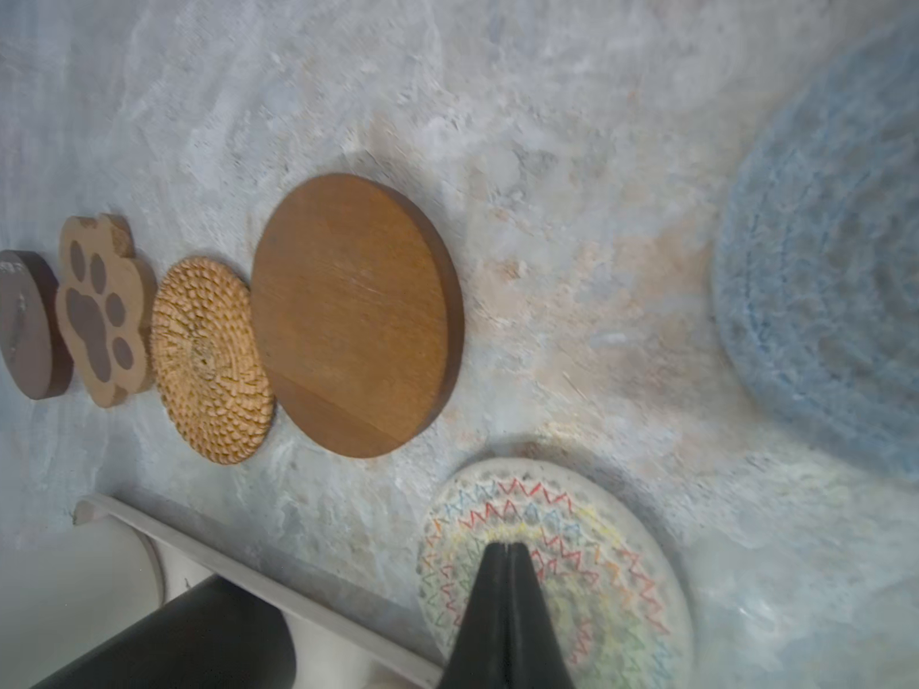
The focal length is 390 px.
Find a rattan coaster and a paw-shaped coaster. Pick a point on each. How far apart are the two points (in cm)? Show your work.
Rattan coaster: pixel (211, 379), depth: about 21.2 cm
Paw-shaped coaster: pixel (107, 283), depth: about 24.4 cm
Difference across the image: about 10.4 cm
Depth difference = 24.4 - 21.2 = 3.2 cm
Total distance = sqrt(difference across the image^2 + depth difference^2) = sqrt(10.4^2 + 3.2^2) = 10.9 cm
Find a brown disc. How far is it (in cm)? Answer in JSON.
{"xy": [356, 295], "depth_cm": 15.3}
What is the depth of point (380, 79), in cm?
14.9
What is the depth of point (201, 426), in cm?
22.0
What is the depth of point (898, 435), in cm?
9.3
